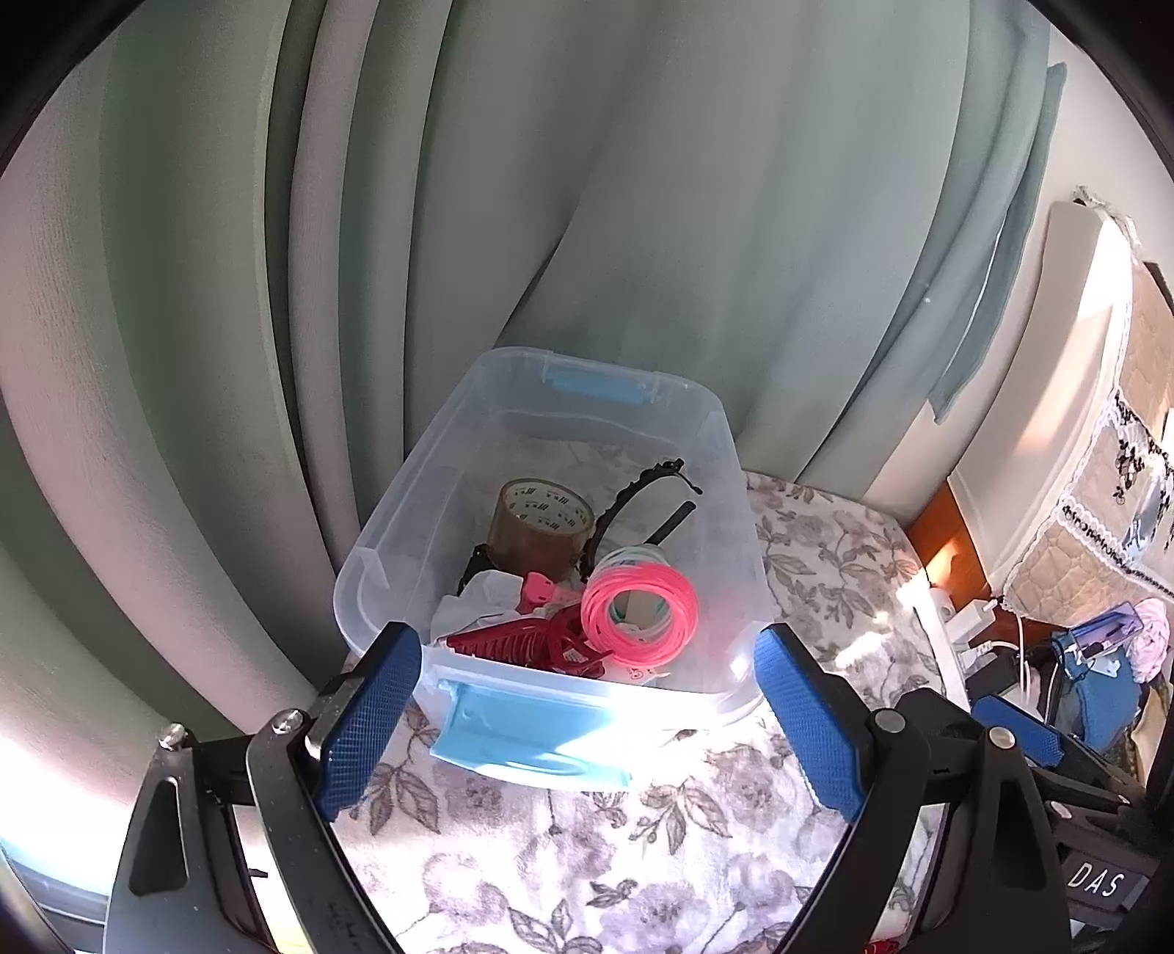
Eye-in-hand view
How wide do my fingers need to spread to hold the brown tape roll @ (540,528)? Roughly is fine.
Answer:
Around 79 millimetres.
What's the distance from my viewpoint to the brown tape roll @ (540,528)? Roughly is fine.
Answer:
Around 370 millimetres.
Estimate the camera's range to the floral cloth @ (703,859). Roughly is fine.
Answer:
Around 237 millimetres.
